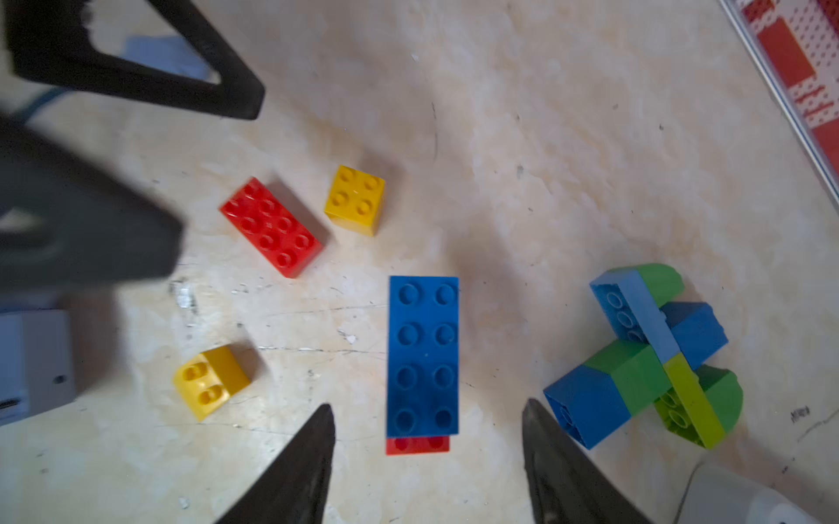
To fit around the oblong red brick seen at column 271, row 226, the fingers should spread 31 millimetres.
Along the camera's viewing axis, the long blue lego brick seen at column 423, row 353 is 126 millimetres out.
